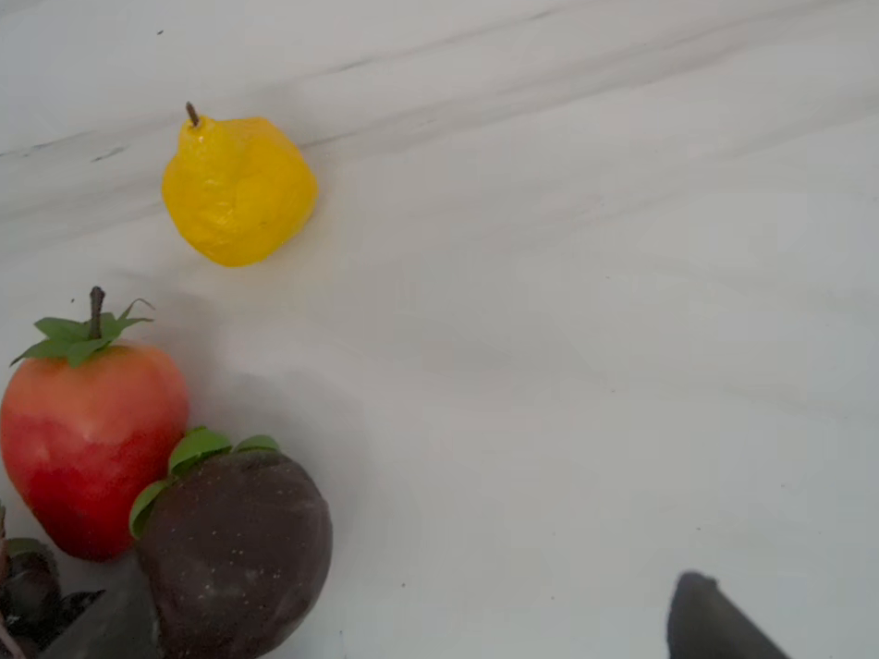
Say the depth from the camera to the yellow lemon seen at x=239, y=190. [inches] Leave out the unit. 9
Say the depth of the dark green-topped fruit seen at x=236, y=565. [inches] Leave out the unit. 7
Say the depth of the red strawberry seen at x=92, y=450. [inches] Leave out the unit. 8
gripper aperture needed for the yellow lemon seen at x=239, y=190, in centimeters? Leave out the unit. 5
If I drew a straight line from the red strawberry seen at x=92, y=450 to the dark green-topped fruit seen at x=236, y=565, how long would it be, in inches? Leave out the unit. 2
